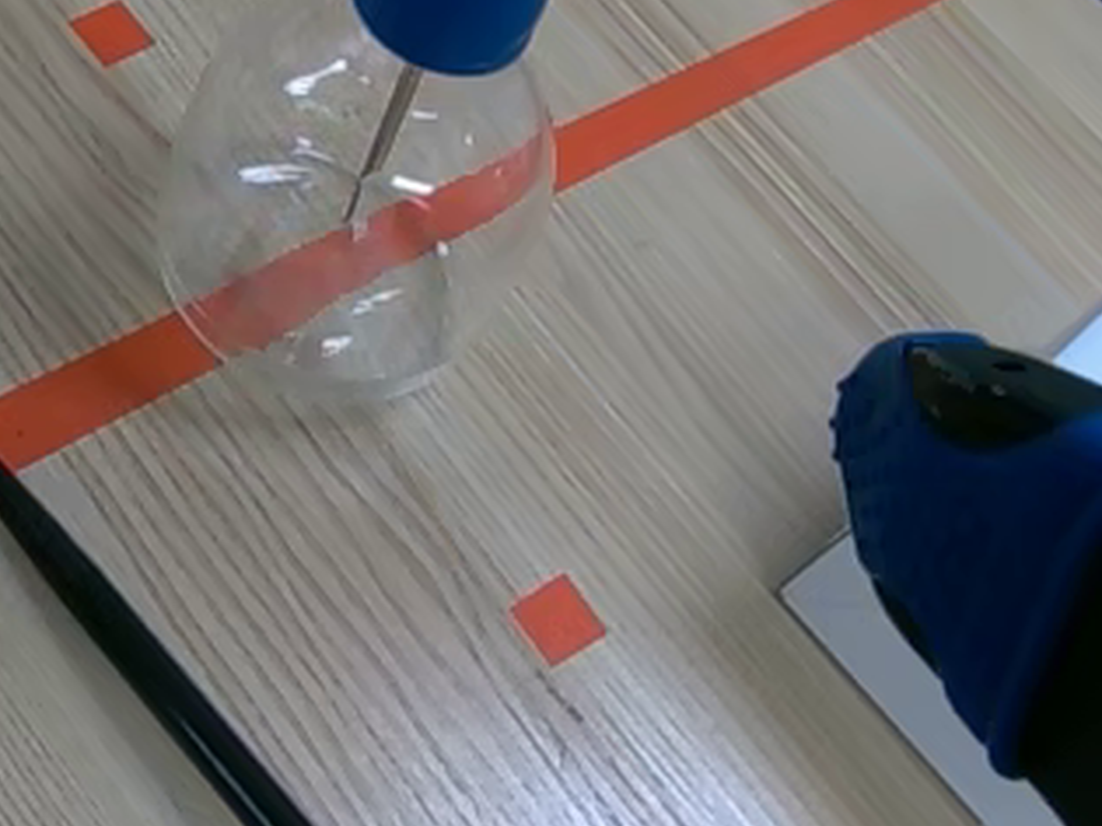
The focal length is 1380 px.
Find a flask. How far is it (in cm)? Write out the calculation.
Pixel: (362, 152)
Endpoints: (267, 4), (551, 162)
Span in the image = sqrt((551 - 267)^2 + (162 - 4)^2) = 325 px
Actual span: about 7.7 cm
Distance from the camera = focal length * actual span / span in the image = 1380 * 7.7 / 325 = 32.7 cm
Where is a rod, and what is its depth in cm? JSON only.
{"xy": [89, 596], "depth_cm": 31.6}
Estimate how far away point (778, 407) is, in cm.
41.1
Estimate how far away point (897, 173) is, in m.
0.480
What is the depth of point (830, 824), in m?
0.348
